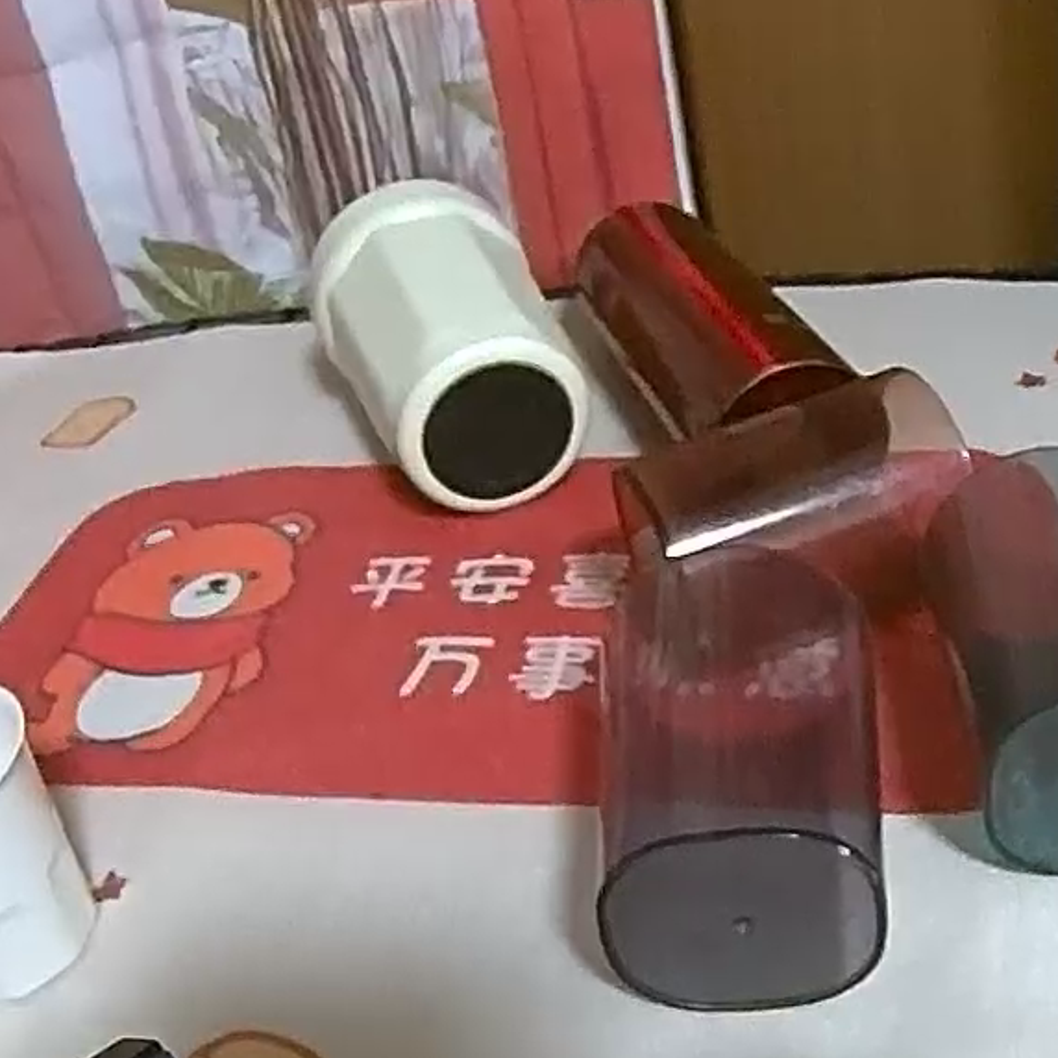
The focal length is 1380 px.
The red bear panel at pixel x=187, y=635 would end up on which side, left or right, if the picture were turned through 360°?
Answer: left
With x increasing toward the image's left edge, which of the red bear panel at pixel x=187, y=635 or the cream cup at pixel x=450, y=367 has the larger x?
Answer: the red bear panel
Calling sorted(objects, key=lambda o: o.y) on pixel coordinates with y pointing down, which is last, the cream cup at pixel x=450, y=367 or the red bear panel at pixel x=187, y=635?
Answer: the red bear panel
